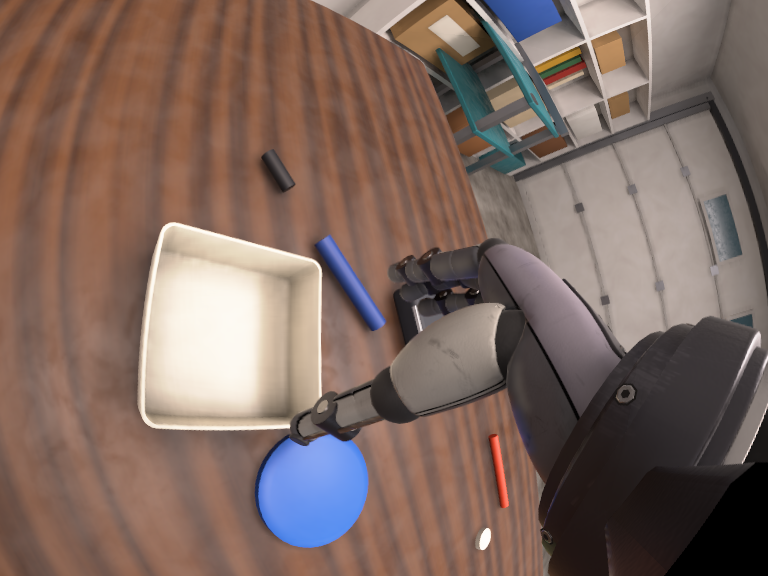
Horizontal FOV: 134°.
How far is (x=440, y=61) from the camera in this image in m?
1.506

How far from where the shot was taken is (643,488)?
0.078 ft

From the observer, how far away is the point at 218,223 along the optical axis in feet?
0.849

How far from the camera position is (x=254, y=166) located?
0.297 meters

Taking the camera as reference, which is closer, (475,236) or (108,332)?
(108,332)

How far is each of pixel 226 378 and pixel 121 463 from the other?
0.111m

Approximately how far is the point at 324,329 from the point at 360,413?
0.221m

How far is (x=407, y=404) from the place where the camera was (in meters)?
0.088

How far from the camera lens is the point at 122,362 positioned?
0.177 metres

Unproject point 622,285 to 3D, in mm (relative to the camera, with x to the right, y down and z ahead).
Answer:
(2681, -28, 3003)

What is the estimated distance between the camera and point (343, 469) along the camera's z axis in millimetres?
273

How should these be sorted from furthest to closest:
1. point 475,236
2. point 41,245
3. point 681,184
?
1. point 681,184
2. point 475,236
3. point 41,245

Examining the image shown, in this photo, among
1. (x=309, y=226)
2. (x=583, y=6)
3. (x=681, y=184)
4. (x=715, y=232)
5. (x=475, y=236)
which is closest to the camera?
(x=309, y=226)

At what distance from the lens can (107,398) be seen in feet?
0.532

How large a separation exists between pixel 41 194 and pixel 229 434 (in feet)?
0.809

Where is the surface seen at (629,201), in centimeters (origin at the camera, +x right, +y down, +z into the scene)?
(272.7, -96.1, 283.5)

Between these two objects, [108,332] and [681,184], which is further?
[681,184]

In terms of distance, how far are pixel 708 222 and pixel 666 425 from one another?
405.9cm

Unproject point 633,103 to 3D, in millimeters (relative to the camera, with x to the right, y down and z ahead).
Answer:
(2693, -1992, 2405)

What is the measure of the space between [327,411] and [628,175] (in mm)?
4057

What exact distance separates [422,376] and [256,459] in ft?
0.729

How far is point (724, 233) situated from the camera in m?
2.055

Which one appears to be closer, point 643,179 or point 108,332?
point 108,332
